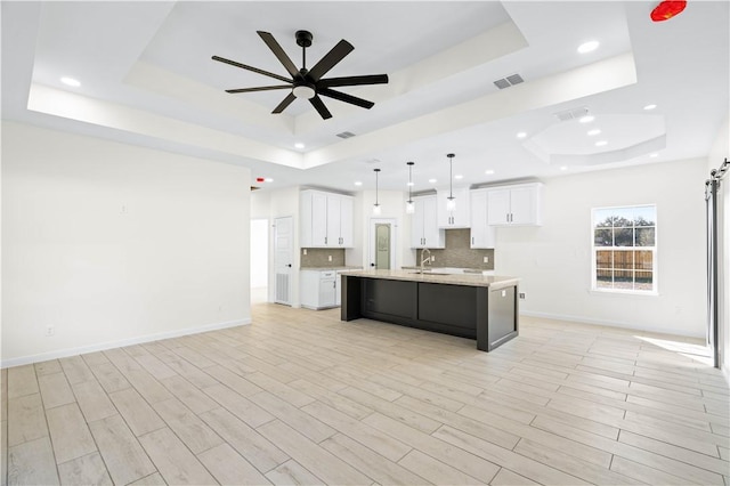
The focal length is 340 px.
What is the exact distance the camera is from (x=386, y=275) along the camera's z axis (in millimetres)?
5508

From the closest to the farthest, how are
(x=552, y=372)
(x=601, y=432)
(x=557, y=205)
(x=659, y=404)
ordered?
(x=601, y=432) < (x=659, y=404) < (x=552, y=372) < (x=557, y=205)

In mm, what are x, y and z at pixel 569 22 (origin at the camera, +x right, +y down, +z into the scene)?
(1535, -1655, 2543)

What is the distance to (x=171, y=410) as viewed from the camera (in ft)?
9.12

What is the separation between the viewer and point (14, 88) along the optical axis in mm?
3086

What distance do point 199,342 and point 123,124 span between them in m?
2.95

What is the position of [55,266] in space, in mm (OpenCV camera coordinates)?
(-3731, 282, 4086)

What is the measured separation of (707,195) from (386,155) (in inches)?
161

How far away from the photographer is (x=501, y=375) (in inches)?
138

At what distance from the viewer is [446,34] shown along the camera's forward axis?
303cm

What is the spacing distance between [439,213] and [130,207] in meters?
5.85

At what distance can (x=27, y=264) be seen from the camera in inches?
154

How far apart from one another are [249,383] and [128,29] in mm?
3199

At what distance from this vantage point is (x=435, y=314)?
5289 mm

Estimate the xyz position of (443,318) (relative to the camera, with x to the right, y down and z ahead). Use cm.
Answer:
(120, 116, 520)

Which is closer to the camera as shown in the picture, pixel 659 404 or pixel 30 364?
pixel 659 404

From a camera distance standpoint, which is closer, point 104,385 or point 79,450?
point 79,450

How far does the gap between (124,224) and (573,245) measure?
7.39m

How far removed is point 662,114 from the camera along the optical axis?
3.65 m

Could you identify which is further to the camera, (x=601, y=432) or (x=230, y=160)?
(x=230, y=160)

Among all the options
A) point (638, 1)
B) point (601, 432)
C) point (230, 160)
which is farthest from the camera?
point (230, 160)

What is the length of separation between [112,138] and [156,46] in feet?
5.86

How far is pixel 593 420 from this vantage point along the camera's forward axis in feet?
8.57
